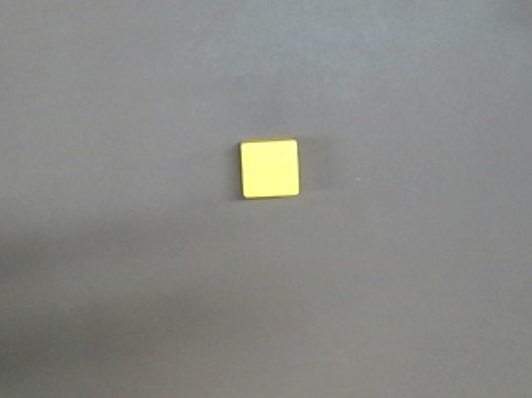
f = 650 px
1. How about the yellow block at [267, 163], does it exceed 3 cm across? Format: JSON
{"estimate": true}
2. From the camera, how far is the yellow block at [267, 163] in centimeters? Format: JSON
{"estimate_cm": 60.0}
